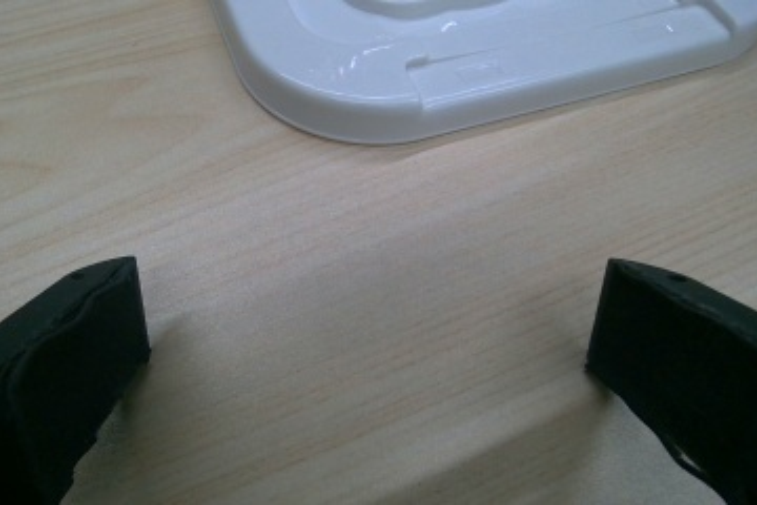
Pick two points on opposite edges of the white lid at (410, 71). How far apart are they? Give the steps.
Real span ~ 12.8 cm
Edges: (238, 71), (684, 71)
Apparent span = 684 - 238 = 446 px
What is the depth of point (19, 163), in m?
0.120
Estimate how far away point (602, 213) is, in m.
0.112
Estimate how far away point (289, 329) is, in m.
0.101
